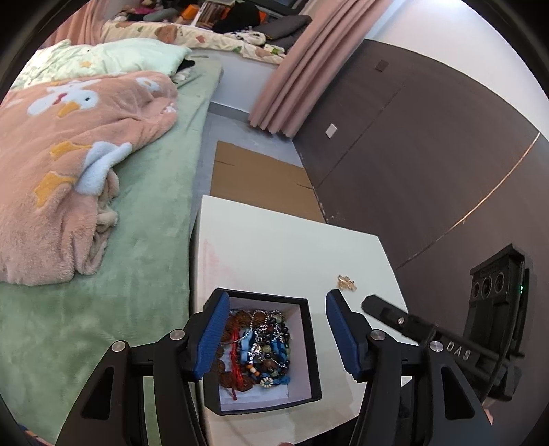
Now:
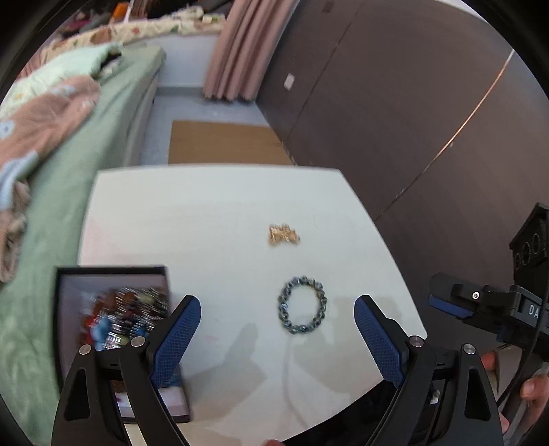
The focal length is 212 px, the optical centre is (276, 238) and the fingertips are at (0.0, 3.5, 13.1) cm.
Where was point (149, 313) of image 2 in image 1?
[279, 330]
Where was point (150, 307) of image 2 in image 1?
[279, 326]
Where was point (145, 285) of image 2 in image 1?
[276, 310]
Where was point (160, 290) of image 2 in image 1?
[283, 314]
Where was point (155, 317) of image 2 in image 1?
[282, 333]
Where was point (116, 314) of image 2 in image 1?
[258, 330]
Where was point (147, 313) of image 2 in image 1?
[278, 330]
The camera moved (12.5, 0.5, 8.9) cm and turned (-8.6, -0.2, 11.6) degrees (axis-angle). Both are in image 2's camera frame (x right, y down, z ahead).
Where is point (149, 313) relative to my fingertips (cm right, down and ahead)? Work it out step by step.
Same point in image 1: (279, 330)
Lens distortion: too large to triangulate
Estimated depth ≈ 14.2 cm
Right of the camera ≈ -10.3 cm
Down from the camera ≈ 6.1 cm
From the fingertips = (right, down, depth) - fingertips = (-10.3, 6.1, 14.2) - (0.0, 3.5, 13.1) = (-10.3, 2.6, 1.1) cm
Would the fingertips close on that exact spot? no
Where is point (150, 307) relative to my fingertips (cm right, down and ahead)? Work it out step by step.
Same point in image 1: (279, 326)
Lens distortion: too large to triangulate
Estimated depth ≈ 14.5 cm
Right of the camera ≈ -10.3 cm
Down from the camera ≈ 5.7 cm
From the fingertips = (right, down, depth) - fingertips = (-10.3, 5.7, 14.5) - (0.0, 3.5, 13.1) = (-10.3, 2.2, 1.4) cm
Would the fingertips close on that exact spot? no
